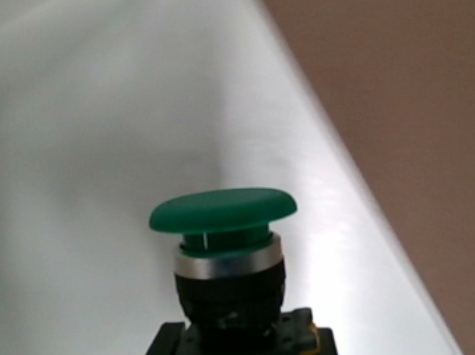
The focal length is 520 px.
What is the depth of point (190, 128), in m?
0.247
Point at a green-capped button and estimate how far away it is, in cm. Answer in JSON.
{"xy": [220, 221], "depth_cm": 13.2}
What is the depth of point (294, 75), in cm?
25.6
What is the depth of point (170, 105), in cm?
24.6
